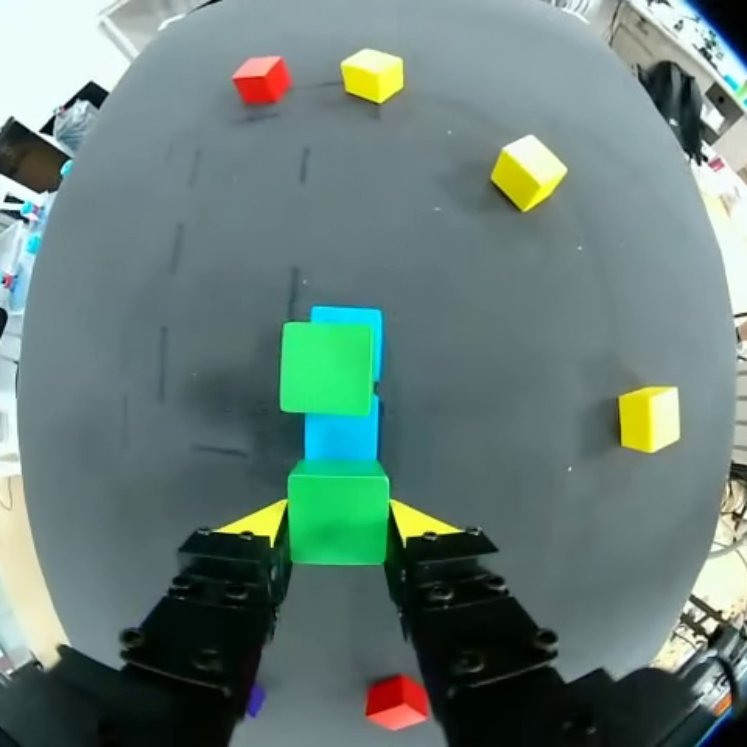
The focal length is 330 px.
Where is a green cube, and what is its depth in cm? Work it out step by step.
Position in the image: (329, 366)
Endpoints: (280, 369), (372, 369)
Size in the image = 372 - 280 = 92 px
True size ~ 3.0 cm
Depth = focal length * true size / size in the image = 330 * 3.0 / 92 = 10.8 cm
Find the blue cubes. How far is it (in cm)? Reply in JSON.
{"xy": [341, 436], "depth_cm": 13.4}
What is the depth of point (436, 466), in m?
0.155
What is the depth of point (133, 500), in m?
0.180
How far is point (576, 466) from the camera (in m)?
0.143
